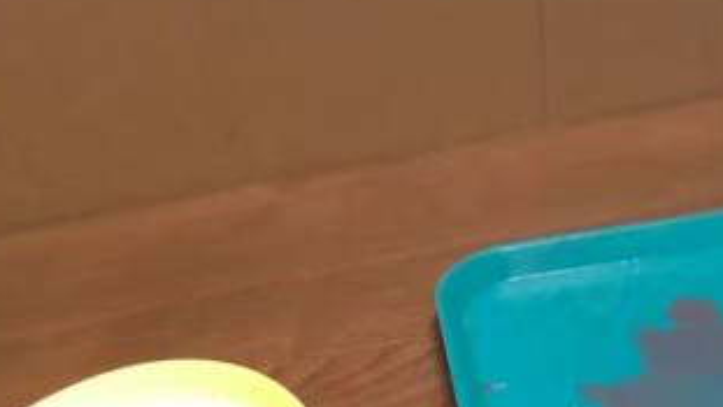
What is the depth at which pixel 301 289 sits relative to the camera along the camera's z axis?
461 mm

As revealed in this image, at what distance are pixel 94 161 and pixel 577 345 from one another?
418 mm

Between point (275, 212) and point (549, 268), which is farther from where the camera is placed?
point (275, 212)

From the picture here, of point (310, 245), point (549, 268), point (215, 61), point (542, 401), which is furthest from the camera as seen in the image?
point (215, 61)

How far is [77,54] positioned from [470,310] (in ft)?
1.20

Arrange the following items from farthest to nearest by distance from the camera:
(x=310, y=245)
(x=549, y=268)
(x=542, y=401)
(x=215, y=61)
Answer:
(x=215, y=61)
(x=310, y=245)
(x=549, y=268)
(x=542, y=401)

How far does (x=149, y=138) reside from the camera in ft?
1.99

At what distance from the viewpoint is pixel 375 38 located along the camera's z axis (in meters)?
0.59

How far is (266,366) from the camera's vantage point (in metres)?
0.40

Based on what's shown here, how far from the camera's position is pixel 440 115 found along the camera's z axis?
0.62 metres

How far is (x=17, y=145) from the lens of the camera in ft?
1.97

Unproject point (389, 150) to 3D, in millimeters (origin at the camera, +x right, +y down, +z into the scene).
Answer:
(21, -42, 624)

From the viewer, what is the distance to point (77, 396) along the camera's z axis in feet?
1.13

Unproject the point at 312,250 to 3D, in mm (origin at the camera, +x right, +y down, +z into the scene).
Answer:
(-34, 32, 505)

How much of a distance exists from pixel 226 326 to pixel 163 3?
0.26 m

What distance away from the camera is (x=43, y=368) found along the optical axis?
431 millimetres

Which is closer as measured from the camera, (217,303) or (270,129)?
(217,303)

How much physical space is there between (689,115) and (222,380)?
424mm

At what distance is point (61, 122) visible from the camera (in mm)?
596

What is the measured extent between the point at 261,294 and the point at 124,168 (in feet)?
0.72

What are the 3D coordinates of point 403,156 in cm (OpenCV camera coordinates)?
(3.2, -3.6, 61.7)

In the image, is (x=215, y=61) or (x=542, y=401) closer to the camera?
(x=542, y=401)

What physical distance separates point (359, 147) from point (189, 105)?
0.14 metres
